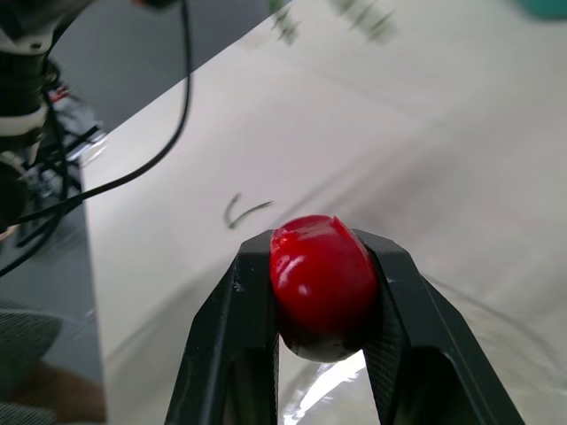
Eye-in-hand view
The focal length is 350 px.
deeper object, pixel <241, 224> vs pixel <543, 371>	Pixel <241, 224>.
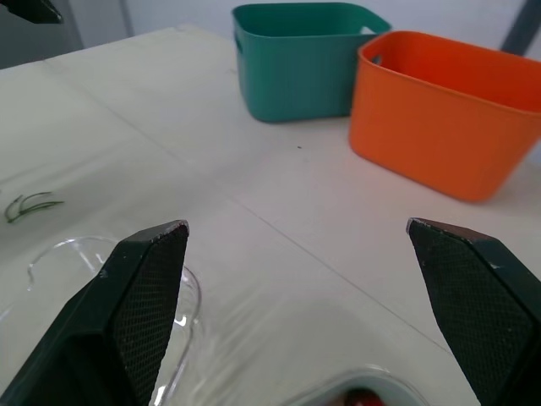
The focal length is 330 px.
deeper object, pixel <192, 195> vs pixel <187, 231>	Pixel <192, 195>.
